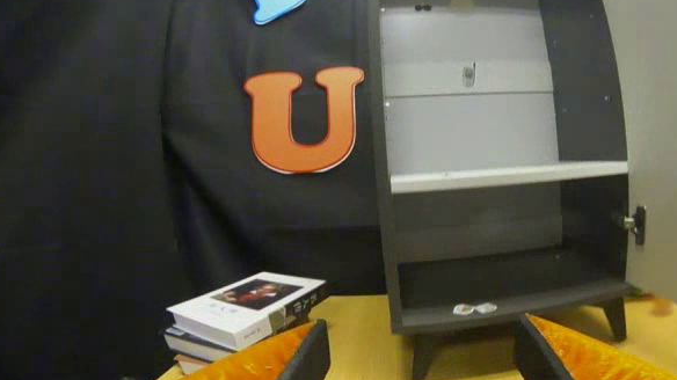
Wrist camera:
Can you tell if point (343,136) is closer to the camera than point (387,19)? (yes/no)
No
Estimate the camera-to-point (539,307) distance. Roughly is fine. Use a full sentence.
In this image, the depth of point (539,307) is roughly 40cm.
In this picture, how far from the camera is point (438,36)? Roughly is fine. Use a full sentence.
From the viewpoint of this photo, point (438,36) is 65cm away.
